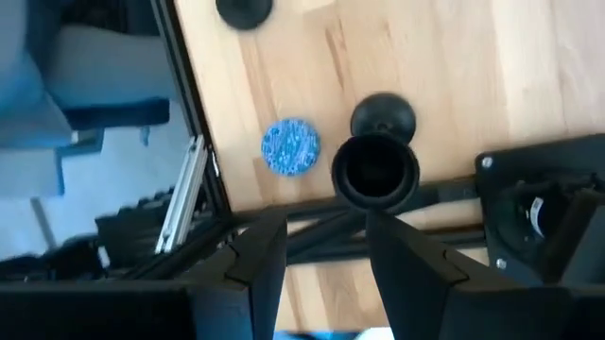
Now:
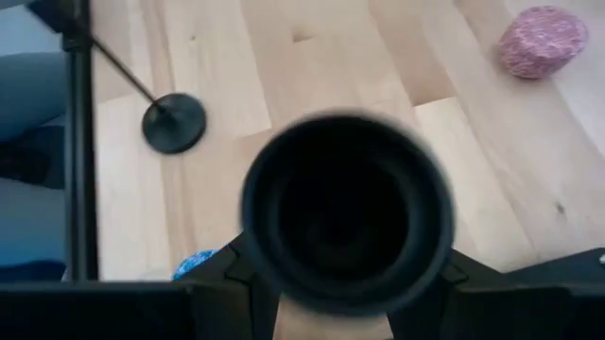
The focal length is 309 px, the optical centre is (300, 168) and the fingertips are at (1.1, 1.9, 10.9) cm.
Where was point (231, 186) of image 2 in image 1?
[298, 61]
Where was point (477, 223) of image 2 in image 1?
[518, 100]
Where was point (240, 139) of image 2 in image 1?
[302, 14]
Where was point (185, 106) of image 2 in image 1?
out of view
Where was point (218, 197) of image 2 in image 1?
[289, 71]
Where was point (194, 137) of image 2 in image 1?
[264, 13]
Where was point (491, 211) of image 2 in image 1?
[535, 89]
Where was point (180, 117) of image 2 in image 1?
out of view
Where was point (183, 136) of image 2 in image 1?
[255, 13]
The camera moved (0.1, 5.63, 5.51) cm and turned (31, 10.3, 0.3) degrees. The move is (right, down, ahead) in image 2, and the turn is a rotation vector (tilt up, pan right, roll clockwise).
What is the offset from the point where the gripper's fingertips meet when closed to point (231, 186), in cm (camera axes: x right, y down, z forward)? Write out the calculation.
In image 1: (298, 61)
Lens distortion: small
With the camera's turn undone = (298, 61) rotated by (-31, -10.3, -0.3) degrees = (241, 233)
Disparity in y = 233 - 186 = 47 px
Pixels from centre = 233 - 168 = 65 px
Depth = (focal length × move down - pixels from centre × move ahead) / disparity = (309 × 5.63 - 65 × 5.51) / 47 = (1739.67 - 358.15) / 47 = 1381.52 / 47 = 29.4 cm
Right of the camera = (x - centre x) × depth / focal length = (231 - 300) × 29.4 / 309 = -6.6 cm
Down from the camera = (y - centre y) × depth / focal length = (186 - 168) × 29.4 / 309 = 1.7 cm
Offset = (right, down, depth) - fingertips = (-6.6, 1.7, 29.4) - (1.1, 1.9, 10.9) = (-7.7, -0.2, 18.5) cm
Is that point where the fingertips would close? no
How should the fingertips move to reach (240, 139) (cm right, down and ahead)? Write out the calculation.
In image 1: (302, 14)
Lens distortion: small
With the camera's turn undone = (302, 14) rotated by (-31, -10.3, -0.3) degrees = (247, 192)
Disparity in y = 192 - 139 = 53 px
Pixels from centre = 192 - 168 = 24 px
Depth = (focal length × move down - pixels from centre × move ahead) / disparity = (309 × 5.63 - 24 × 5.51) / 53 = (1739.67 - 132.24) / 53 = 1607.43 / 53 = 30.3 cm
Right of the camera = (x - centre x) × depth / focal length = (240 - 300) × 30.3 / 309 = -5.9 cm
Down from the camera = (y - centre y) × depth / focal length = (139 - 168) × 30.3 / 309 = -2.8 cm
Offset = (right, down, depth) - fingertips = (-5.9, -2.8, 30.3) - (1.1, 1.9, 10.9) = (-7.0, -4.7, 19.4) cm
Is that point where the fingertips would close? no
